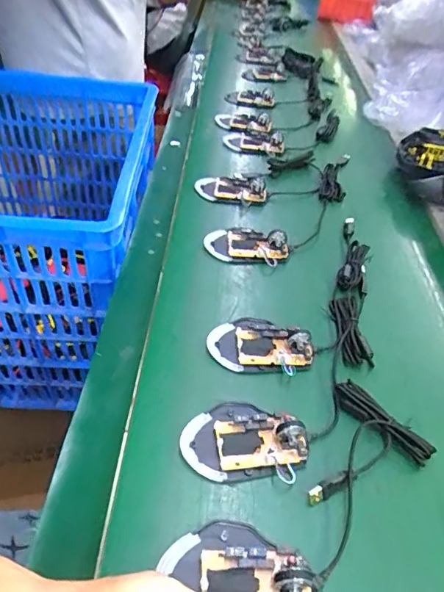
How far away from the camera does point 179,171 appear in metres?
0.755

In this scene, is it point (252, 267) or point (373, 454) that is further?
point (252, 267)

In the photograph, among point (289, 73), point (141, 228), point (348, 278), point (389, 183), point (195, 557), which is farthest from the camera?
point (289, 73)

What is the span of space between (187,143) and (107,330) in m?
0.461

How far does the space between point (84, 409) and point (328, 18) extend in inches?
64.15

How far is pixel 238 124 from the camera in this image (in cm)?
86.0

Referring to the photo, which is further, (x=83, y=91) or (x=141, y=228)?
(x=83, y=91)

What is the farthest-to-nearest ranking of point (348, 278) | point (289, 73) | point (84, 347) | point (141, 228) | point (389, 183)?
point (289, 73), point (389, 183), point (84, 347), point (141, 228), point (348, 278)

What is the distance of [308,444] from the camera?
412mm

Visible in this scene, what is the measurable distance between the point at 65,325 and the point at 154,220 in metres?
0.198

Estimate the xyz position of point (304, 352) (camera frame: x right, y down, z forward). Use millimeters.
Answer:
(87, 60, 473)

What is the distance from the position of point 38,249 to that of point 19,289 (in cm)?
8.2

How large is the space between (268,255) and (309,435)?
9.95 inches

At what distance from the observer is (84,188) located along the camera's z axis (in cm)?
97.0

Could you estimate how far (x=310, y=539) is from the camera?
365 millimetres

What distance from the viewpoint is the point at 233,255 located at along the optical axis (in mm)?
596

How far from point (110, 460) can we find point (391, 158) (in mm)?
685

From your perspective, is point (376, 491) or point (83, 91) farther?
point (83, 91)

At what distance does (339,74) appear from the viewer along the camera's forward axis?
4.167 ft

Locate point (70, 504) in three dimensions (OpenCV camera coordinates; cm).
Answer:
(-11.8, 16.3, 35.3)

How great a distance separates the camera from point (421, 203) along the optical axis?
729 millimetres

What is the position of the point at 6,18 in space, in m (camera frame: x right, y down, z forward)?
(-0.374, -0.481, 0.782)

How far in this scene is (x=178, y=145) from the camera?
79.7 cm
